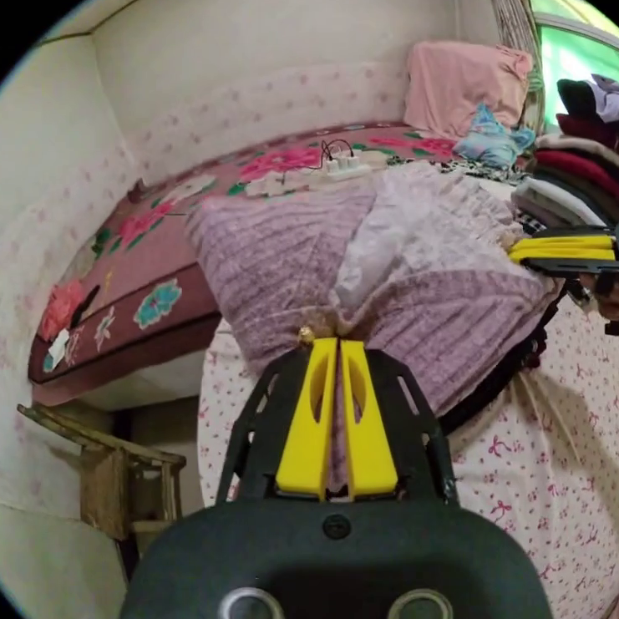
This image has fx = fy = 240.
> depth from camera for point x=520, y=389
Report lengths in centimetres.
about 21.9cm
> So how far away from us is point x=289, y=534 in this picture, in centimetres?
about 3.8cm
> Tell me the distance between the camera and point x=471, y=525. Report lengths in centimetres.
about 3.1cm
> Point x=276, y=545 — depth, in centimetres?
about 3.5cm
> How far away from the viewer does point x=328, y=542 sit, in centimetres?
about 3.5cm
